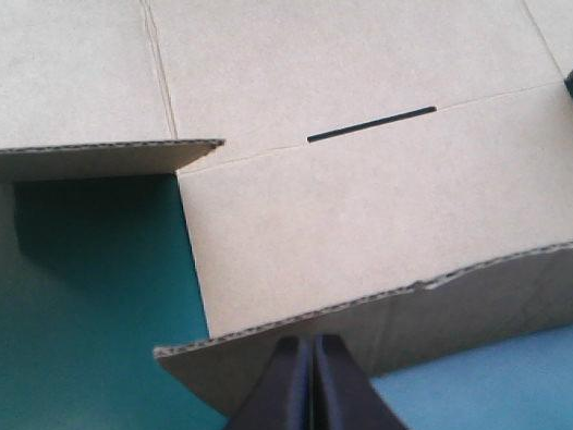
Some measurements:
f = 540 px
Hey, is the hand aimed at the box at column 398, row 229 to within about 2.8 centimeters? Answer yes or no.
No

how far till the fingertips are even with the box at column 398, row 229
11.6 centimeters

